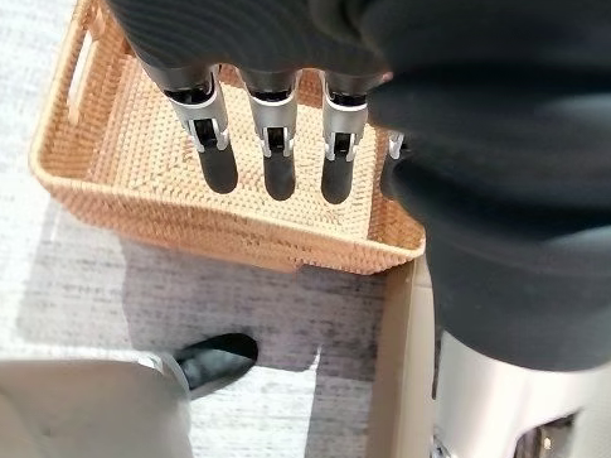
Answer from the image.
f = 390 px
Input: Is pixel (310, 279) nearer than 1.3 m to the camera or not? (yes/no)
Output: Yes
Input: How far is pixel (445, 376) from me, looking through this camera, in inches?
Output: 2.9
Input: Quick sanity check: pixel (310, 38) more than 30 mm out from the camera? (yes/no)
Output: Yes
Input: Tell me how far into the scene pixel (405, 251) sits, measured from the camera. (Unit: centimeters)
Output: 41.5
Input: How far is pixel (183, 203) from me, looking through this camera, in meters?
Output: 0.376
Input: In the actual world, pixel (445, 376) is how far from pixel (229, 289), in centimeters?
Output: 54.5
